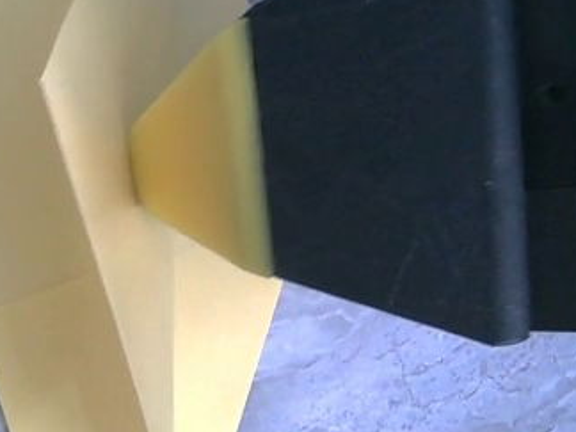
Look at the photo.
Question: Roughly how far is the surface at (440, 233) from the surface at (36, 383) in the actual scene in cm?
Answer: 9 cm

Question: In this picture, how far from the camera is the surface at (491, 137) in cm?
Answer: 9 cm

Question: Which one is more in the foreground, the surface at (36, 383) or the surface at (532, 280)?
Answer: the surface at (532, 280)

Question: Report the depth value at the surface at (440, 233). I need it in cm.
Answer: 9 cm

Question: i need the depth for the surface at (395, 84)
I need it in cm.
Answer: 9 cm

Question: Give an estimate of the distance between the surface at (491, 137) and the surface at (553, 8). I need it in cm.
Answer: 2 cm

Question: For this image, determine the depth of the surface at (553, 8). I need it in cm.
Answer: 10 cm

Question: Find the depth of the surface at (281, 91). I need it in cm.
Answer: 10 cm

